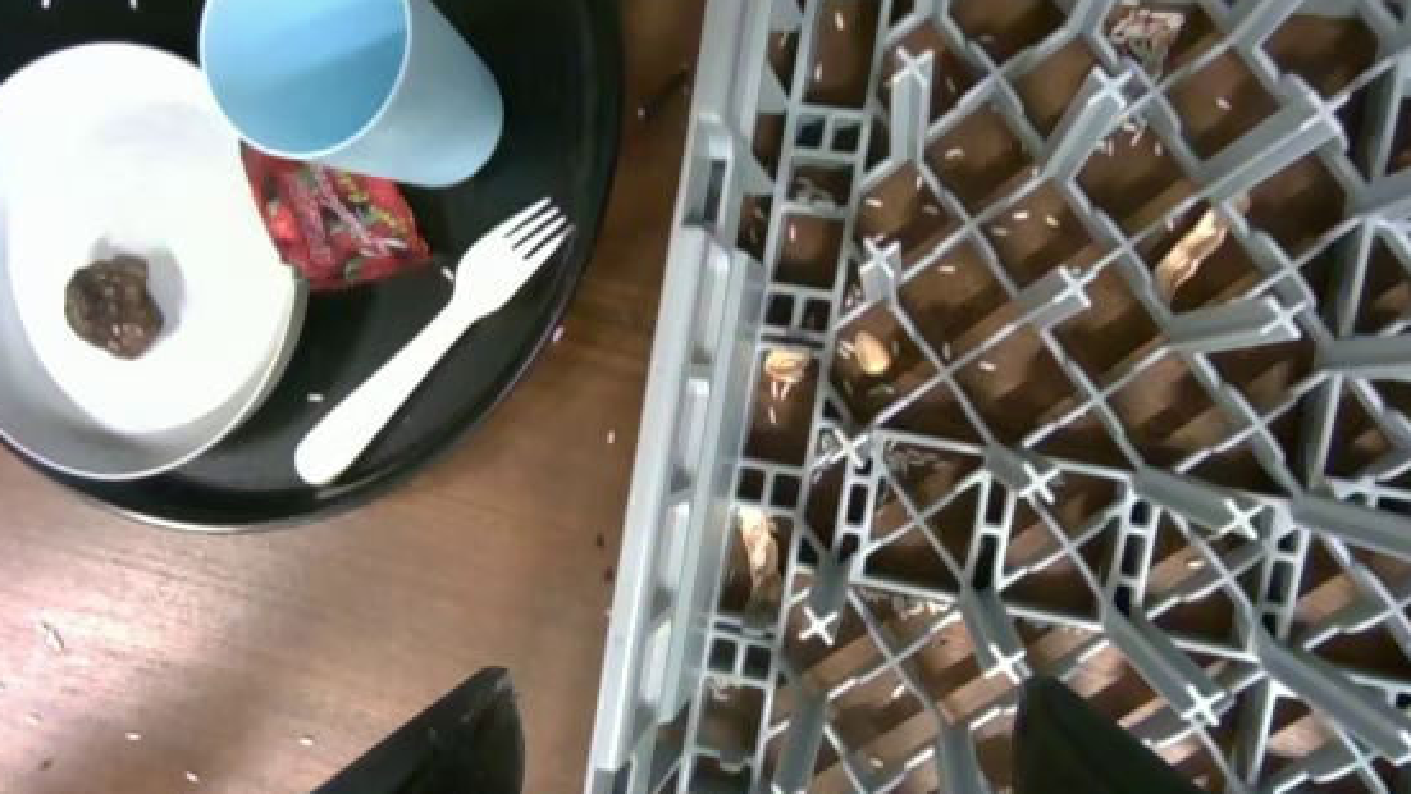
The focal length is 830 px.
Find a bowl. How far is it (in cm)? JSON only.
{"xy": [90, 172], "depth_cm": 37.7}
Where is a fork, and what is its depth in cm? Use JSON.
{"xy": [523, 242], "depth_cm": 33.9}
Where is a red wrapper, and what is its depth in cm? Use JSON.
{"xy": [336, 216], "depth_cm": 33.5}
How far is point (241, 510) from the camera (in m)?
0.36
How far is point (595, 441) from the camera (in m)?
0.35
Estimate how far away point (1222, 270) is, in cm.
29.7
